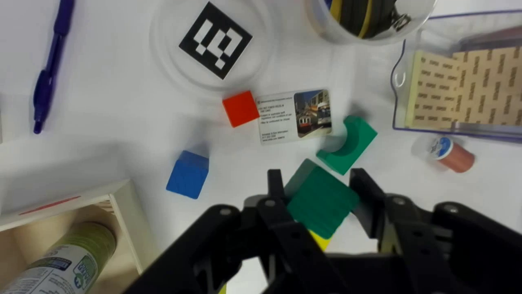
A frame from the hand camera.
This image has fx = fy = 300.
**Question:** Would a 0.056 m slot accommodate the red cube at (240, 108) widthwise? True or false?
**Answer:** True

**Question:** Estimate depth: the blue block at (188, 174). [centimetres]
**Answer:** Looks like 26.4 cm.

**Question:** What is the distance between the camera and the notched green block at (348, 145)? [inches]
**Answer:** 13.5 in from the camera.

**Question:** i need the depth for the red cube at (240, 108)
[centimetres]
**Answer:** Close to 29.8 cm.

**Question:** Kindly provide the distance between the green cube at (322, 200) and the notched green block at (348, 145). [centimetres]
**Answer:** It comes to 20.8 cm.

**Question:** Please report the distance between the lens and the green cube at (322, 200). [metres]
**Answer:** Depth: 0.150 m.

